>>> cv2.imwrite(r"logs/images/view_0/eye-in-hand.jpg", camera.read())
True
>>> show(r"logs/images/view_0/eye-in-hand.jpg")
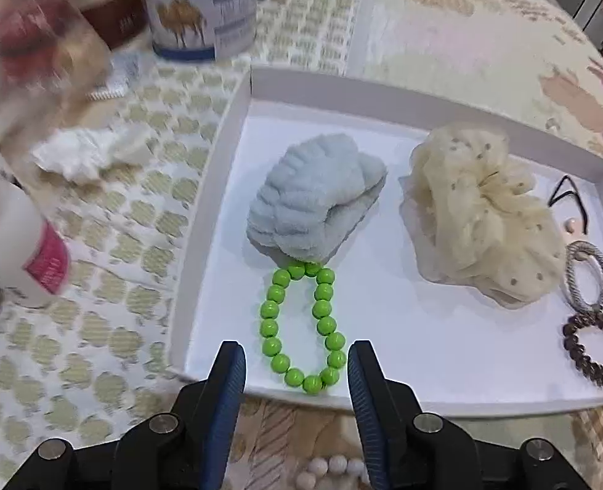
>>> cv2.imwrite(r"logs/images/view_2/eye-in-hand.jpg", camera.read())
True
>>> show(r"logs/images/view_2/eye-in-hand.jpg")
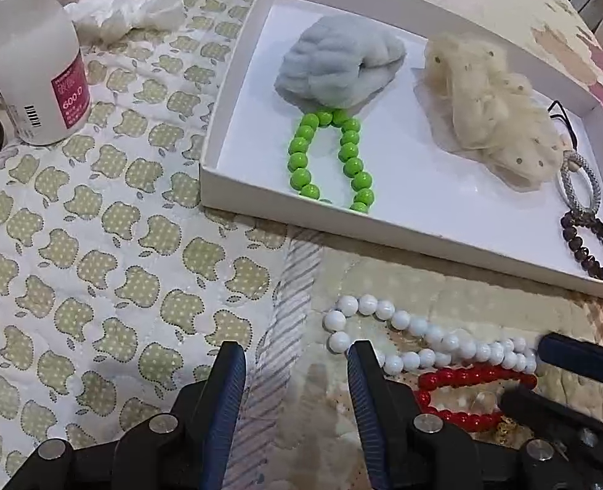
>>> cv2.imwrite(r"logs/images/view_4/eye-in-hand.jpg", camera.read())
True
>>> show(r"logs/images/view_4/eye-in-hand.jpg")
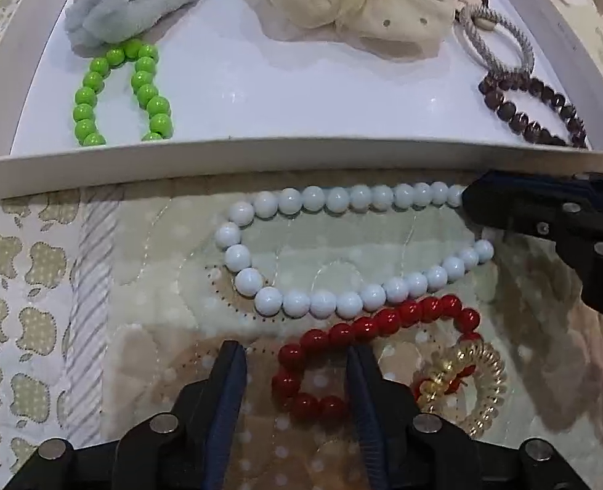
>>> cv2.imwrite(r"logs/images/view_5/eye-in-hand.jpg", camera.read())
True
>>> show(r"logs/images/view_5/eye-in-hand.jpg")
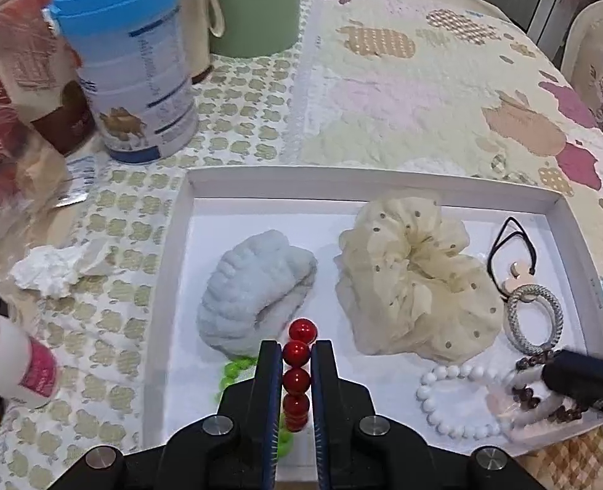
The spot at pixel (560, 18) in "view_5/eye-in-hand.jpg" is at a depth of 140.3 cm.
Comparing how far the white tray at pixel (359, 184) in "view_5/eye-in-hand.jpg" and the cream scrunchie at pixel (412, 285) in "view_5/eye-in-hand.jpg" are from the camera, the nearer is the cream scrunchie.
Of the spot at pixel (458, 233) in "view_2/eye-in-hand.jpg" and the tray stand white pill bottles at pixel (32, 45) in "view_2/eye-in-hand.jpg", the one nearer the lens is the tray stand white pill bottles at pixel (32, 45) in "view_2/eye-in-hand.jpg".
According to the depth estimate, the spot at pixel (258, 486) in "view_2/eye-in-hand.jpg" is 13.8 cm from the camera.
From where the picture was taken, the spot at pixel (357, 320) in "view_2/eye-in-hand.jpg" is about 17.5 cm away.
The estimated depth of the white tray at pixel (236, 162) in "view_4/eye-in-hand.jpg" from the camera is 13.0 cm.
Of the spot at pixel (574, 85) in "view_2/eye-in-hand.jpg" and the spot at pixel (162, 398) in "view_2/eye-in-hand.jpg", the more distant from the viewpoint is the spot at pixel (574, 85) in "view_2/eye-in-hand.jpg".
